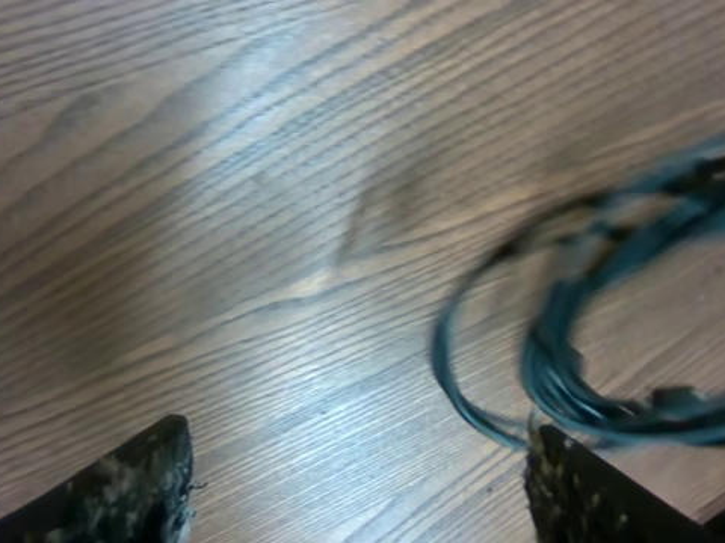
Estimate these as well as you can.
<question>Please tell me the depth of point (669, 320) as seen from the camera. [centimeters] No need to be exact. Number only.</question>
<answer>36</answer>
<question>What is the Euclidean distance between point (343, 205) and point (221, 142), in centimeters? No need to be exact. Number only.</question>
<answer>7</answer>
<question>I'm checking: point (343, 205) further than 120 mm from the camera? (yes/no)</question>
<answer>yes</answer>
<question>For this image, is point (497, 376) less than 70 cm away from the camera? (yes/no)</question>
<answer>yes</answer>
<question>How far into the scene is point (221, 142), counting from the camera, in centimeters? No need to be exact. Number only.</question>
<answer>24</answer>
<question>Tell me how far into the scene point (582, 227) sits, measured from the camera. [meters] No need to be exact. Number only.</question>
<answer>0.32</answer>
